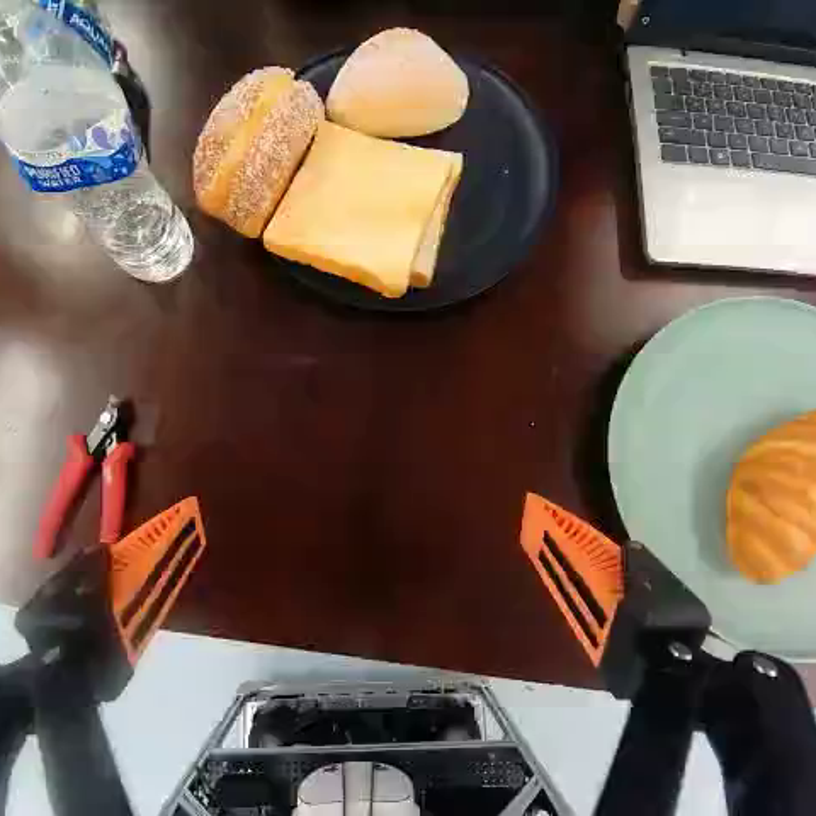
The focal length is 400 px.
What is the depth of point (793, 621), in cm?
25.7
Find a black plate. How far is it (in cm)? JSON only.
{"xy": [524, 179], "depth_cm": 32.5}
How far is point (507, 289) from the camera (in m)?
0.316
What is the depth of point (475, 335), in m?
0.310
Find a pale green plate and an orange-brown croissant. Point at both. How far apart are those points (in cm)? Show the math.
Pale green plate: pixel (668, 410), depth ≈ 28.8 cm
Orange-brown croissant: pixel (799, 493), depth ≈ 24.4 cm
Difference in the image plane ≈ 7.5 cm
Depth difference = 28.8 − 24.4 = 4.4 cm
Total distance = √(difference in the image plane² + depth difference²) = √(7.5² + 4.4²) = 8.7 cm
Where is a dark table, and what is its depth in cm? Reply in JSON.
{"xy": [362, 410], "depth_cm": 30.0}
